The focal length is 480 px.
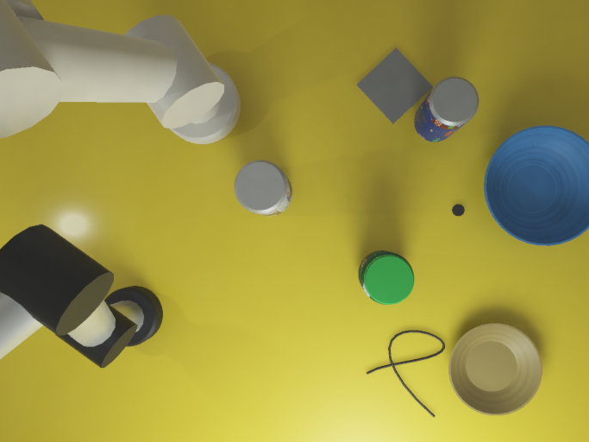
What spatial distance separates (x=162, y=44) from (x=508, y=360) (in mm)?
667

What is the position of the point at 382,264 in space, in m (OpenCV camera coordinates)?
(0.122, 0.060, 0.660)

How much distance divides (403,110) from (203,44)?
1.104 ft

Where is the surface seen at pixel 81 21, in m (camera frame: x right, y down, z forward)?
(-0.346, -0.324, 0.800)

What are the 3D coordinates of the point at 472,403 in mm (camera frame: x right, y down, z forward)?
(273, 280, 722)

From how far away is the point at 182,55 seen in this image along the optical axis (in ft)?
1.923

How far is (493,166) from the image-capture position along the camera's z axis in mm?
724

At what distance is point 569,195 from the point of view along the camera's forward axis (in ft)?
2.392

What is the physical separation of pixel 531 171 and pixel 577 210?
0.088 metres

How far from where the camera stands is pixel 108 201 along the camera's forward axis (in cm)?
78.9

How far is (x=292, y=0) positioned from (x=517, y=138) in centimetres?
41.3

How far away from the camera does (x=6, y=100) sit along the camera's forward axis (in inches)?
15.36

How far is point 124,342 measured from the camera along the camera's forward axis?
0.659m

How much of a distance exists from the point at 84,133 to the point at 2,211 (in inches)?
7.35

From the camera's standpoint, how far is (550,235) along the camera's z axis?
2.341 ft

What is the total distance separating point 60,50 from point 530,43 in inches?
26.36

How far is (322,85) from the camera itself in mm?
770

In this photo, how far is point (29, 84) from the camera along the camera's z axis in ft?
1.278
